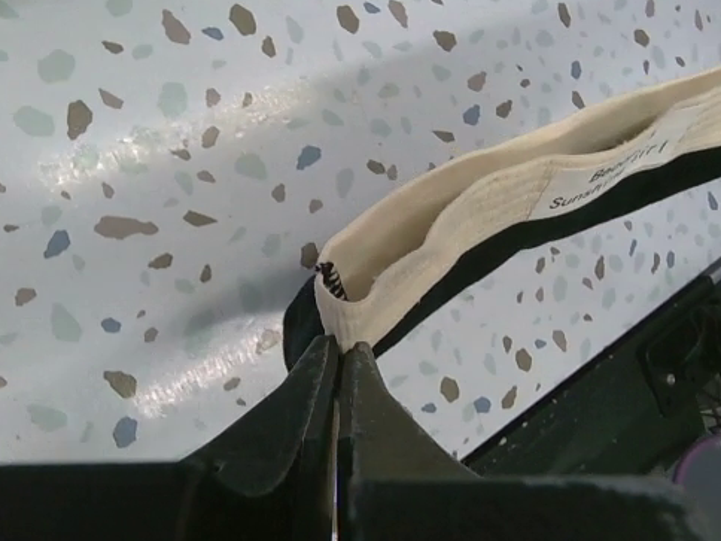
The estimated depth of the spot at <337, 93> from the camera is 14.5 inches.
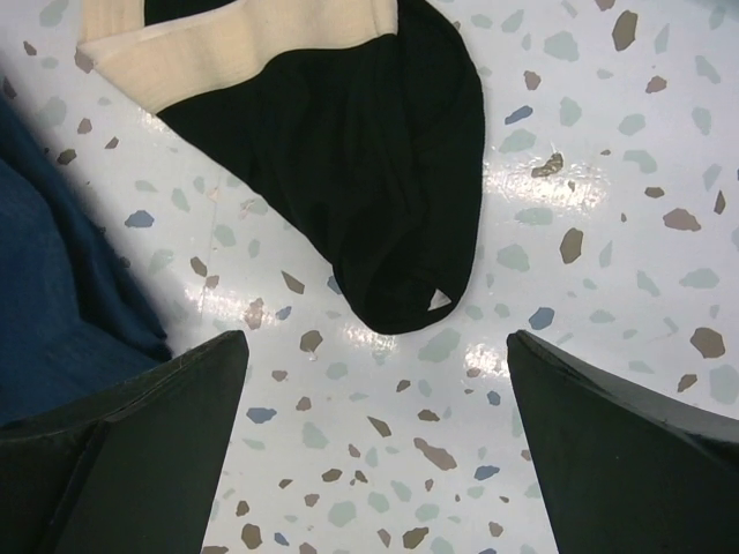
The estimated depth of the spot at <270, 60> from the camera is 9.8 inches.
